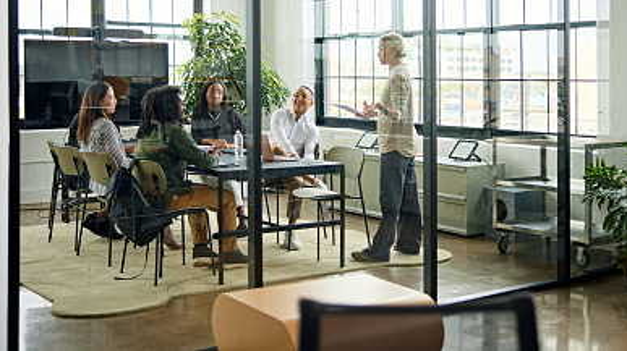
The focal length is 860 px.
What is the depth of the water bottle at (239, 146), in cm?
443.0
